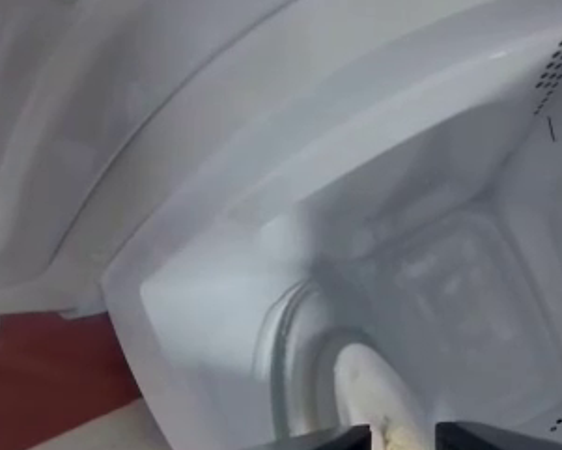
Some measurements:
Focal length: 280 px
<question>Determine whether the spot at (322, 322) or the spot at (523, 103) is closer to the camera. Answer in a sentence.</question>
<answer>The closer one is the spot at (523, 103).</answer>
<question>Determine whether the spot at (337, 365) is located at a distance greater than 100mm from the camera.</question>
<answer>yes</answer>
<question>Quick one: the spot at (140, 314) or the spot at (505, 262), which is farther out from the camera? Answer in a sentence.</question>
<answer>The spot at (505, 262) sits farther back.</answer>
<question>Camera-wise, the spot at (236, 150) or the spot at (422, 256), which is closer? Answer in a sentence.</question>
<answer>Pretty sure it's the spot at (236, 150).</answer>
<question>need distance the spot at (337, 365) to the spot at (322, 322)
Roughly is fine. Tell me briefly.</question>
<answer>Around 31mm.</answer>
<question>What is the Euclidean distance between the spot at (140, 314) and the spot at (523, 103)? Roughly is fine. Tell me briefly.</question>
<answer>170mm or so.</answer>
